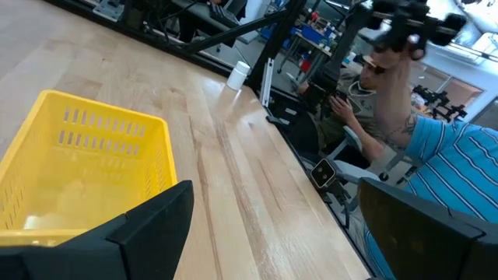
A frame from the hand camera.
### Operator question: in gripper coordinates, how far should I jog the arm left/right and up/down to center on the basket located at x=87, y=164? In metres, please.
Left: 0.179 metres / down: 0.053 metres

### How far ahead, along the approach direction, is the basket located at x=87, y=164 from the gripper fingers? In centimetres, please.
Approx. 13.6 centimetres

